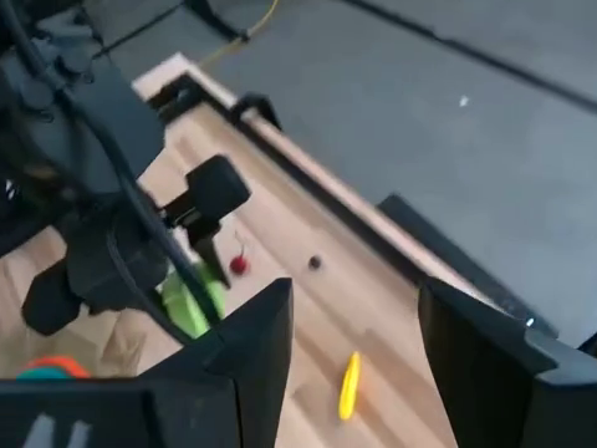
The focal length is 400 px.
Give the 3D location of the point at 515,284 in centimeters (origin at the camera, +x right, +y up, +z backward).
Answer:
(70.2, -19.5, -125.6)

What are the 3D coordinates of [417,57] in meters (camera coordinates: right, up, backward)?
(0.596, 0.830, -1.976)

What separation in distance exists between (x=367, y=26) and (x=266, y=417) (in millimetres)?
2447

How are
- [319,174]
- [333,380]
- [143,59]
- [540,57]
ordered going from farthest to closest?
[143,59] → [540,57] → [319,174] → [333,380]

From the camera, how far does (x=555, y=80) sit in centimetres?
167.6

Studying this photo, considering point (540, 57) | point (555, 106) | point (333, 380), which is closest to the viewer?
point (333, 380)

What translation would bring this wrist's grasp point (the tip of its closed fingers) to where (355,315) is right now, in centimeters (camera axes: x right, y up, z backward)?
(4.9, -8.6, -35.1)

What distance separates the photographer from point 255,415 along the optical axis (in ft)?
0.227

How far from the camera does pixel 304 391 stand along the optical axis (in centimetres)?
42.9

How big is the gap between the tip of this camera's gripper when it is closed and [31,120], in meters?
0.178

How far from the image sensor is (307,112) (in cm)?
194.6

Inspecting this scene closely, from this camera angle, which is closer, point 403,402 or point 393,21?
point 403,402

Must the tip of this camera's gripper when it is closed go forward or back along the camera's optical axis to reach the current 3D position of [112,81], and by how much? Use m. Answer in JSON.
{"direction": "forward", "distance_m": 0.116}

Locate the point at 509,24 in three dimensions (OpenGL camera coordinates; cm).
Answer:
(105.9, 100.2, -194.5)

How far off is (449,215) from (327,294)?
3.629ft

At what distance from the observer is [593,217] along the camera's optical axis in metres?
1.305

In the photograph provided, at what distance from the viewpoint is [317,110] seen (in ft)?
6.347

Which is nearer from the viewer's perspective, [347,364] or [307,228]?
[347,364]

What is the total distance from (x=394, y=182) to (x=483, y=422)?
5.182ft

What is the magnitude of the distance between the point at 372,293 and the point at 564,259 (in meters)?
1.108

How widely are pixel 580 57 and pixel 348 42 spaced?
3.648 ft

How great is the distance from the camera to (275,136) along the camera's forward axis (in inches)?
25.32

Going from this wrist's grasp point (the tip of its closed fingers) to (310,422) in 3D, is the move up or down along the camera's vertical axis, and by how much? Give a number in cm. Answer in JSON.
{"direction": "down", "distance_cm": 18.5}

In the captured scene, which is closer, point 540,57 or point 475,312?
point 475,312

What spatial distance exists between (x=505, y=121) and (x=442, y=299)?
71.00 inches

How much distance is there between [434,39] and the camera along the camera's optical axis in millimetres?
2016

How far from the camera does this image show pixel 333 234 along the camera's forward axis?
1.721 feet
